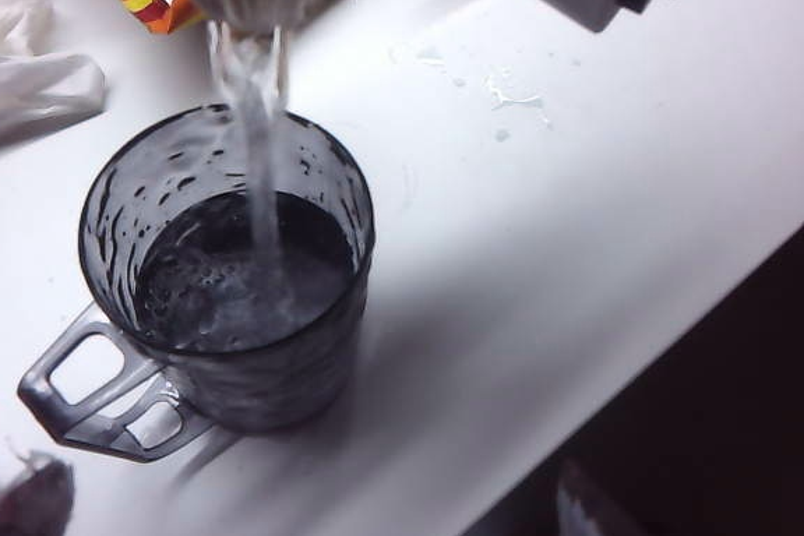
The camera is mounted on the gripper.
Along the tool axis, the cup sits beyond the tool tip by 4.5 in.
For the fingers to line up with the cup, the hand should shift 1.8 in left.
